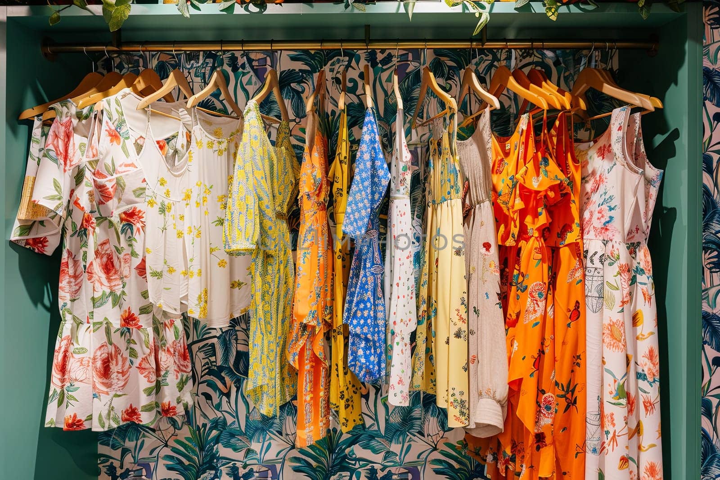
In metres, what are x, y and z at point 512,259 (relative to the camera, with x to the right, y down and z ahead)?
(0.46, 0.06, 1.35)

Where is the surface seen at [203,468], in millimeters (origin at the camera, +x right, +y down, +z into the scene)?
(-613, 892, 1742)

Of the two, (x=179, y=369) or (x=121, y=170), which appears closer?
(x=121, y=170)

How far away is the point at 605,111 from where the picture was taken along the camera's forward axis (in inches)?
63.6

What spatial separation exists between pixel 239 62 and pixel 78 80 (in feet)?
1.85

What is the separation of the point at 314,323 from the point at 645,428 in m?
0.96

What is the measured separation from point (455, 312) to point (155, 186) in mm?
978

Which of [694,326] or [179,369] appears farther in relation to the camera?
[179,369]

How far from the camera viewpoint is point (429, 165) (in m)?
1.44

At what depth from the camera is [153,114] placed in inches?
55.0

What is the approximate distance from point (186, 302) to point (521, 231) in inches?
40.9

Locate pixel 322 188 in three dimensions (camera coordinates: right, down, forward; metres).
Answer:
(-0.11, -0.16, 1.38)

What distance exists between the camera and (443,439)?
1.71m

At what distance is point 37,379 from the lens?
1.37 m

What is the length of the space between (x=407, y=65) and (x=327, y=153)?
51 centimetres

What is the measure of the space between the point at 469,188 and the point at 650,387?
0.74 metres

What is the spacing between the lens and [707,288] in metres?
1.61

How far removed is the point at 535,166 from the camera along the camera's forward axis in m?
1.25

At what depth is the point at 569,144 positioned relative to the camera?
1323mm

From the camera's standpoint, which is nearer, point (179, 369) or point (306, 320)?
point (306, 320)

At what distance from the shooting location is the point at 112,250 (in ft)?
4.51
